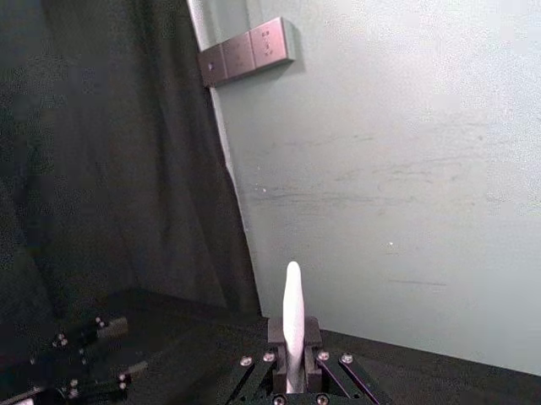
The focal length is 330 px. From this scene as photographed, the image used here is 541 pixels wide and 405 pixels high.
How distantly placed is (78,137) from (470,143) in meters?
0.799

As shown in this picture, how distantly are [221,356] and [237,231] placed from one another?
44.4cm

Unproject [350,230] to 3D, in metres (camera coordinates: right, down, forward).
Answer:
(0.188, 0.064, 0.777)

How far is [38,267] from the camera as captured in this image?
699 millimetres

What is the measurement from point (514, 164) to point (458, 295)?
0.924 feet

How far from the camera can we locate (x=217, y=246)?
92.3 cm

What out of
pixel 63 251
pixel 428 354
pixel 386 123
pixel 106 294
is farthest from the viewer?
pixel 106 294

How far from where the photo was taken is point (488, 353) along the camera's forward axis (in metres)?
0.675

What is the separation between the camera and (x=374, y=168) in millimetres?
711

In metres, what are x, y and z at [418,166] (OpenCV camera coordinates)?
(0.297, -0.073, 0.661)

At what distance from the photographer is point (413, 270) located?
0.717 m

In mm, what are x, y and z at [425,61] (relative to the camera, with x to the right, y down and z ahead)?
(287, -262, 608)

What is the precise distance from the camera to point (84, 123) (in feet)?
2.410

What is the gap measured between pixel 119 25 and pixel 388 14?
0.591 meters

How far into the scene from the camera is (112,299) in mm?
781

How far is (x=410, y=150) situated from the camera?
66.1 cm

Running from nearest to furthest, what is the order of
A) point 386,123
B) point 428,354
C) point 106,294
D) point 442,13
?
point 428,354 → point 442,13 → point 386,123 → point 106,294

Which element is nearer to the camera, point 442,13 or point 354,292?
point 442,13

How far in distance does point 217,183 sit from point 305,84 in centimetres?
34.1

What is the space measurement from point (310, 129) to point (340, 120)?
74mm

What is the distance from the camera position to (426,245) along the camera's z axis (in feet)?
2.262

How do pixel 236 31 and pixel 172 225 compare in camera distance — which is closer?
pixel 236 31

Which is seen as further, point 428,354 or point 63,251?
point 63,251
